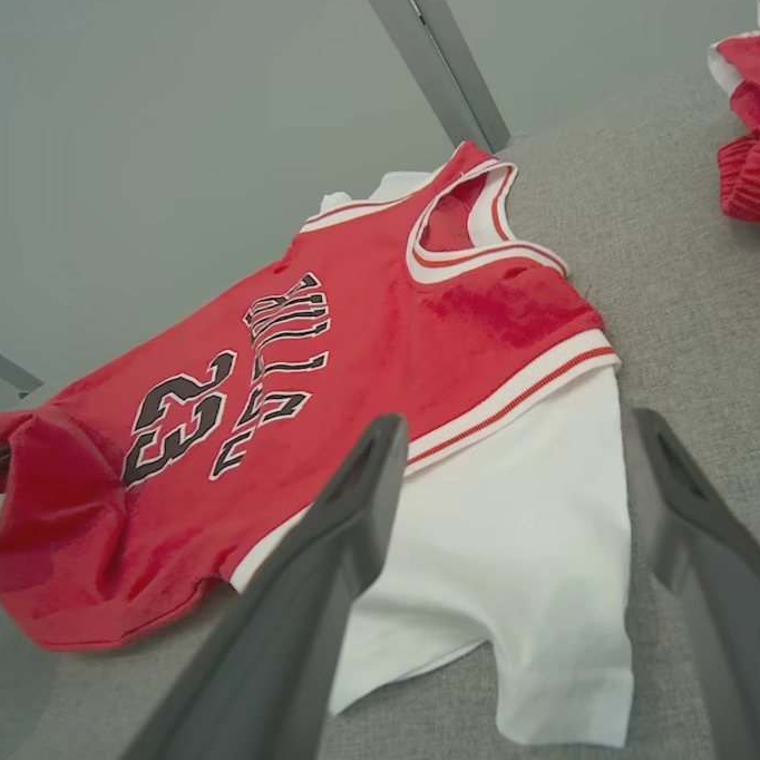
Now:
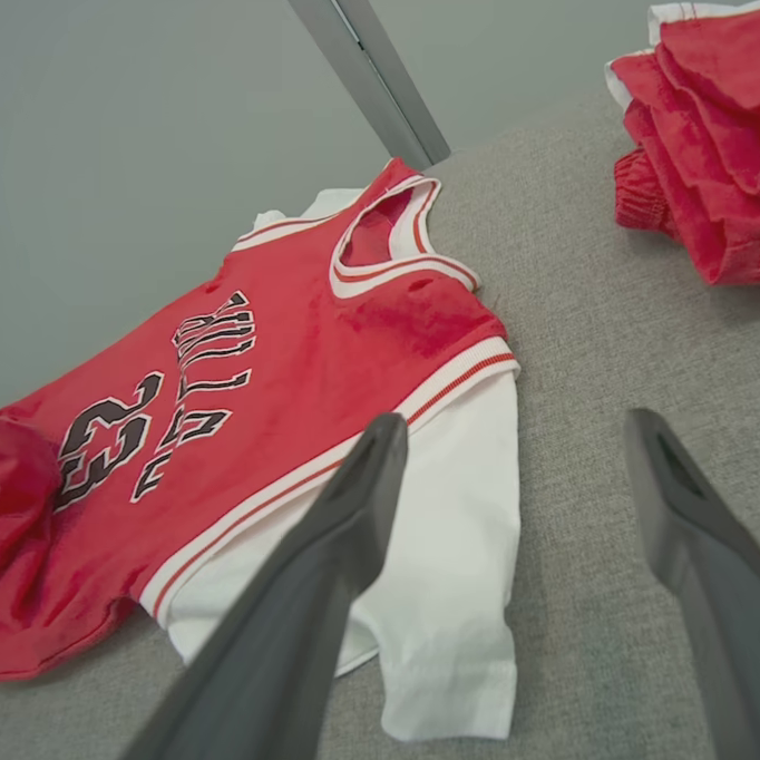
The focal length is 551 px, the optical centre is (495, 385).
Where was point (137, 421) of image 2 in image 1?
[212, 399]
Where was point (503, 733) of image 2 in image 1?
[619, 742]
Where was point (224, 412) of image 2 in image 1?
[304, 395]
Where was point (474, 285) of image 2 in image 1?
[565, 274]
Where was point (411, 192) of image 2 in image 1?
[487, 176]
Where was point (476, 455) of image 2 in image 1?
[577, 451]
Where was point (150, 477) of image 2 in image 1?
[229, 456]
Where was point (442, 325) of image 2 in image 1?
[537, 315]
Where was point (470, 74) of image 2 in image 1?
[535, 55]
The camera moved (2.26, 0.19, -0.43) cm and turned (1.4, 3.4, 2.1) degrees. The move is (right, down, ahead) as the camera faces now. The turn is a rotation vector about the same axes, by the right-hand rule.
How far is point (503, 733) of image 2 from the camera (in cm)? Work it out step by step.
Same point in image 1: (619, 742)
Lens distortion: small
Corrected for the turn = (619, 742) rotated by (-1.4, -3.4, -2.1) degrees = (600, 753)
Parallax in x = 600 - 503 = 97 px
Pixels from centre = 600 - 495 = 105 px
Depth = (focal length * move right - pixels from centre * move ahead) / parallax = (551 * 2.26 - 105 * (-0.43)) / 97 = (1245.26 - (-45.15)) / 97 = 1290.41 / 97 = 13.3 cm
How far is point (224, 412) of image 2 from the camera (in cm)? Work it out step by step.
Same point in image 1: (304, 395)
Lens distortion: small
Corrected for the turn = (304, 395) rotated by (-1.4, -3.4, -2.1) degrees = (267, 417)
Parallax in x = 267 - 224 = 43 px
Pixels from centre = 267 - 495 = -228 px
Depth = (focal length * move right - pixels from centre * move ahead) / parallax = (551 * 2.26 - (-228) * (-0.43)) / 43 = (1245.26 - 98.04) / 43 = 1147.22 / 43 = 26.7 cm
